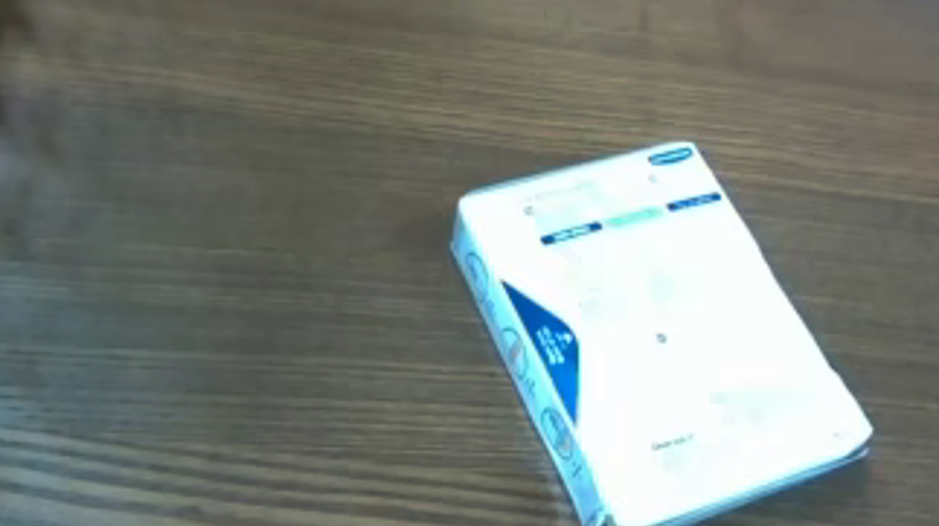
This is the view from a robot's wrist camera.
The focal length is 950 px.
Query: Tell me how wide the white box is. Tell me briefly.
Result: Around 8.0 cm, I'd say.
Query: depth of the white box
Tell me briefly.
Result: I'd say 24.9 cm.
